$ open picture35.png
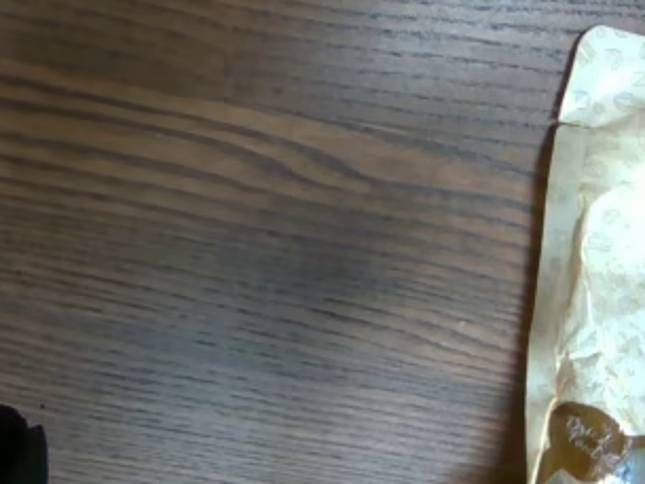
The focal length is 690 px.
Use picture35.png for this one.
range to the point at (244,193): 20 centimetres
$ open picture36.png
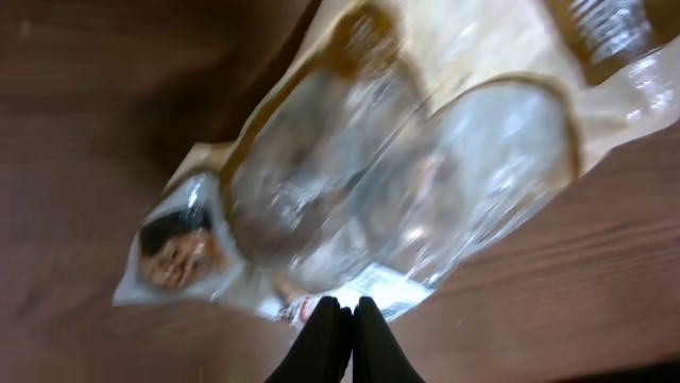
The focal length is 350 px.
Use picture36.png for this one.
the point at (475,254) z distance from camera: 20 centimetres
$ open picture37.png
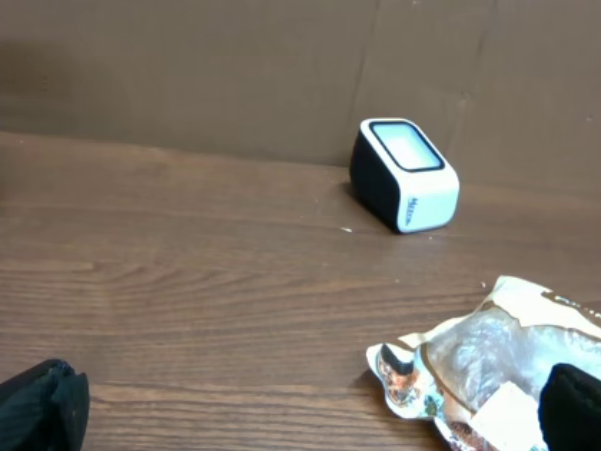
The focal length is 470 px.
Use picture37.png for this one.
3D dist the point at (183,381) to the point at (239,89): 39 centimetres
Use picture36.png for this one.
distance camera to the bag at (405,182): 12 centimetres
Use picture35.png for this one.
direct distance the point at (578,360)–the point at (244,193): 10 centimetres
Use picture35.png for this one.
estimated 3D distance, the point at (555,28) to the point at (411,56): 4 centimetres
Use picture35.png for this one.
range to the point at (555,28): 18 centimetres
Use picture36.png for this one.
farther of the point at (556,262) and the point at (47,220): the point at (556,262)
